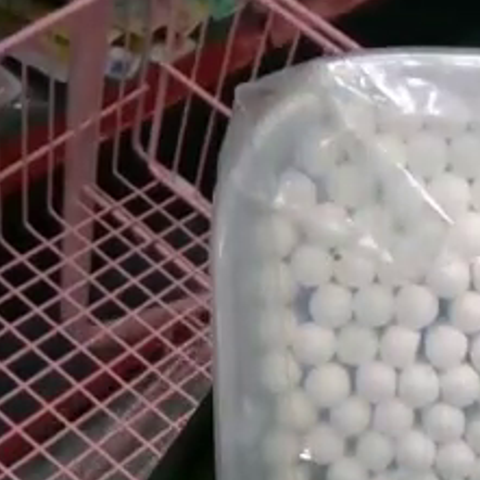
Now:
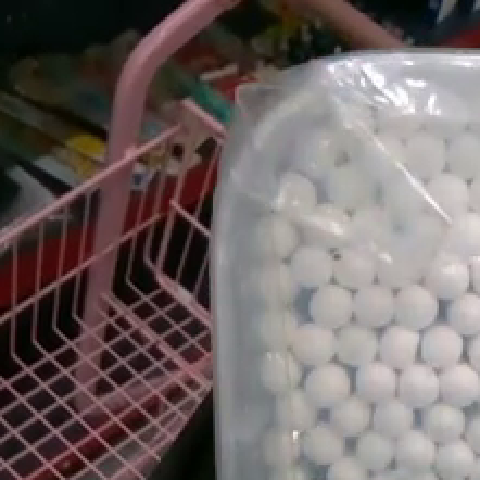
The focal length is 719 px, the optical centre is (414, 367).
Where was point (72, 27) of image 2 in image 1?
out of view
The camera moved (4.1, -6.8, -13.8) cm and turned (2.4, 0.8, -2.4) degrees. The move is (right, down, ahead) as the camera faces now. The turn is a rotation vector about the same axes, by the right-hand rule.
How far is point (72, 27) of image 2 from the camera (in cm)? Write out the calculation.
In image 1: out of view, so can't triangulate
Estimated depth ≈ 103.3 cm
